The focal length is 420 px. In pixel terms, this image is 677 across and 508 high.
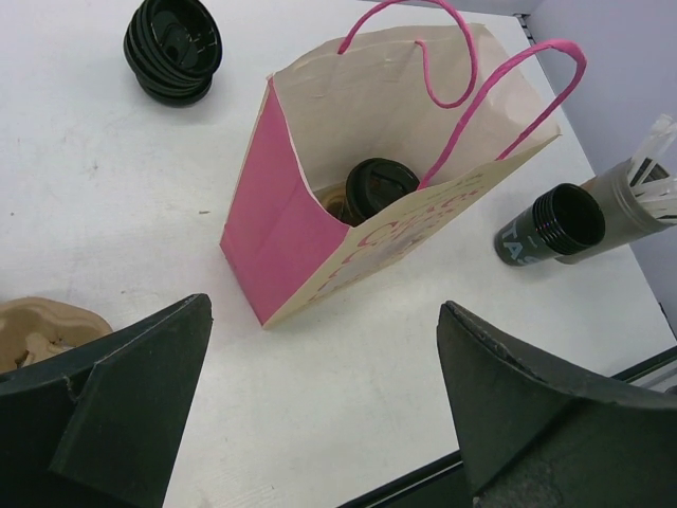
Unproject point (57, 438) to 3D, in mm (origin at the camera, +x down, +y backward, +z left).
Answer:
(30, -69, 47)

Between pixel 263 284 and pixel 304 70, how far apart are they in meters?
0.19

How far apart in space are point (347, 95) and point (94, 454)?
12.22 inches

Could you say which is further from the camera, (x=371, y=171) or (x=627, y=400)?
(x=371, y=171)

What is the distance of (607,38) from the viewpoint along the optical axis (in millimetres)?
765

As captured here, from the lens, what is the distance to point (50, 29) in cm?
47.8

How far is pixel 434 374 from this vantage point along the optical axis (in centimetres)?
51.6

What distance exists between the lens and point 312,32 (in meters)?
0.63

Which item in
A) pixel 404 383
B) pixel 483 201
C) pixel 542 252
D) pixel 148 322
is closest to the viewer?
pixel 148 322

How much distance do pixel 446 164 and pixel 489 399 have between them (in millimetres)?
346

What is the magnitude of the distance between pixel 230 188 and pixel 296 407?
26.3cm

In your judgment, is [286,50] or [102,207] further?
[286,50]

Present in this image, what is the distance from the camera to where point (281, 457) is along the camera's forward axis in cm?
42.4

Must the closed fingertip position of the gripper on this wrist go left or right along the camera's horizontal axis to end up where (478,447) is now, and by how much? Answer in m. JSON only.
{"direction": "right", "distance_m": 0.041}

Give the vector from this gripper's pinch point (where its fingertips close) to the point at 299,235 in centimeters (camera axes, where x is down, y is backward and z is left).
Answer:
(-3.3, -12.8, 1.9)

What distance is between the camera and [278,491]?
1.353 ft

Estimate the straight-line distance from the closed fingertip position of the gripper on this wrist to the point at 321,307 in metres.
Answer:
0.34

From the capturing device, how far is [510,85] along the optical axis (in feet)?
1.10

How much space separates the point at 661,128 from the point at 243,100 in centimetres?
52.6

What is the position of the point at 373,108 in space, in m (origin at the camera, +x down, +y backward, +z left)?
(-0.135, -0.373, -0.034)

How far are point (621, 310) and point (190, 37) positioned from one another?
74.3 cm

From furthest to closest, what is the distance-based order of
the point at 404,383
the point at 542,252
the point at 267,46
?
1. the point at 267,46
2. the point at 542,252
3. the point at 404,383

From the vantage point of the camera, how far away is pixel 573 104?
840 millimetres

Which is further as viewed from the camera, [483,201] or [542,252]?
[483,201]

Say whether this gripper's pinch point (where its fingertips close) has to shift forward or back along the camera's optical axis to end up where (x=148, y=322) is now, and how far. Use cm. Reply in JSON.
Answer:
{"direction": "back", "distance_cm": 3.5}

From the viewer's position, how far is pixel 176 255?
1.477ft

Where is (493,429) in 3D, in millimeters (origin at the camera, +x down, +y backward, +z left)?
(39, -94, -36)
